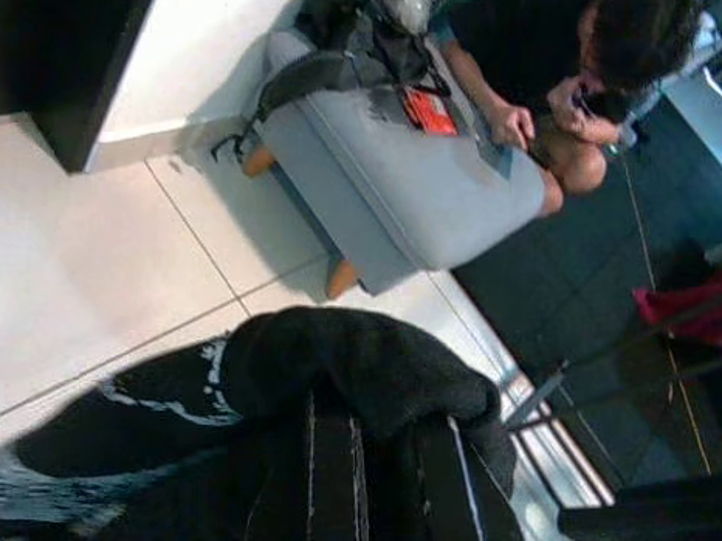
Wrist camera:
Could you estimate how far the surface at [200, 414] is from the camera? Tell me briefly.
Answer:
The surface at [200, 414] sits about 10.3 cm away.
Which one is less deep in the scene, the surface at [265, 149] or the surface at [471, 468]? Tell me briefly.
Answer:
The surface at [471, 468].
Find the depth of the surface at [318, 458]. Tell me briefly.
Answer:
The camera is 7.6 cm from the surface at [318, 458].
